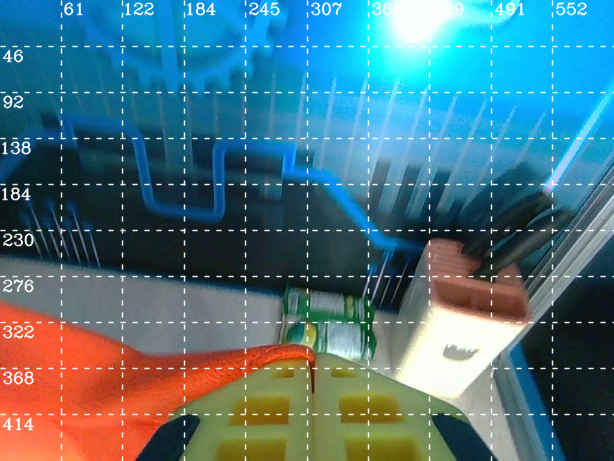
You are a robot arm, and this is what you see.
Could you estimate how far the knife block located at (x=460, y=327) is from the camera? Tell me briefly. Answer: It's about 47.0 cm away.
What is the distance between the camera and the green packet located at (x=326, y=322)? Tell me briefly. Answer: It's about 63.0 cm away.
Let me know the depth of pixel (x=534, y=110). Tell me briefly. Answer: About 45.8 cm.
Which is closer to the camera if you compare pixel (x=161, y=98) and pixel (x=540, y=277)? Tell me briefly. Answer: Pixel (x=161, y=98) is nearer.
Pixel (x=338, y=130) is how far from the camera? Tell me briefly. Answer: About 50.0 cm from the camera.
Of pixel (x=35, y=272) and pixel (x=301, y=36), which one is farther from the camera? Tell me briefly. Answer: It would be pixel (x=35, y=272).
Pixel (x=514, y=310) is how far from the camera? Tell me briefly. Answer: Roughly 47.5 cm from the viewpoint.
